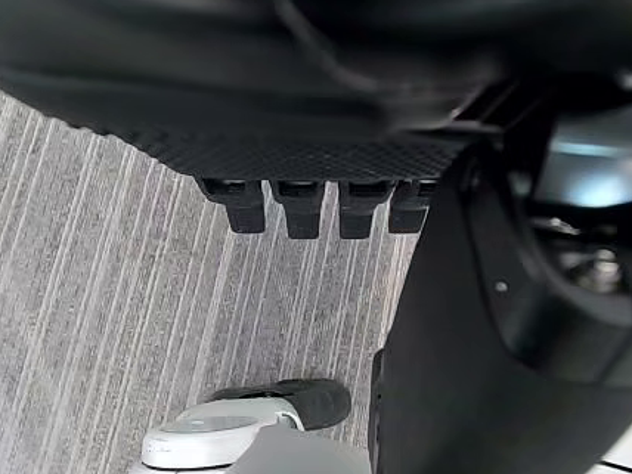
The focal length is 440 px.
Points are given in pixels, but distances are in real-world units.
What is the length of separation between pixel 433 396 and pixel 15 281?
2.117 ft

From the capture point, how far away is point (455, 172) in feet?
0.200

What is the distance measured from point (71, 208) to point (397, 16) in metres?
0.649

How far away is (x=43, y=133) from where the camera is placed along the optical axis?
2.027 ft

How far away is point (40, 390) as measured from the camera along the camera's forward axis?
54.8cm

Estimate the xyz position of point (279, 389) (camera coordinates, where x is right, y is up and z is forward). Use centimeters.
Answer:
(-4.7, -19.9, 56.3)

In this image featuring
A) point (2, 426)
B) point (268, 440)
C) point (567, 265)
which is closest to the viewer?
point (567, 265)

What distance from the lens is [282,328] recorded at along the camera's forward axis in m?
0.618

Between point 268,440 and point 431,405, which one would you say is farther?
point 268,440

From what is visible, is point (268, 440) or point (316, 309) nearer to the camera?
point (268, 440)

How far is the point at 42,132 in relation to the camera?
61.8cm

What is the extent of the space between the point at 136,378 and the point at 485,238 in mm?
604

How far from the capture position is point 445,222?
6.0cm

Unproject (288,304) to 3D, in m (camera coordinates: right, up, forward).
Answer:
(-0.038, -0.097, 0.626)

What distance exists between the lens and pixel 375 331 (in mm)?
639

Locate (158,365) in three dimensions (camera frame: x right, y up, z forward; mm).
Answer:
(-208, -170, 578)

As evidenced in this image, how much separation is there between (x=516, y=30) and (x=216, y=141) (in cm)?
4.5

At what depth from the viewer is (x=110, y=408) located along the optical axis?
55.6 cm

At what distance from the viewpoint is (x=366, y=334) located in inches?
25.04

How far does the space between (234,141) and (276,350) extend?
566 mm

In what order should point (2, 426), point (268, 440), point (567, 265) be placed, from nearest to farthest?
point (567, 265) < point (268, 440) < point (2, 426)

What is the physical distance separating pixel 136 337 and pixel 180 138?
57.3 centimetres

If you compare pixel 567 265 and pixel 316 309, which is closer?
pixel 567 265
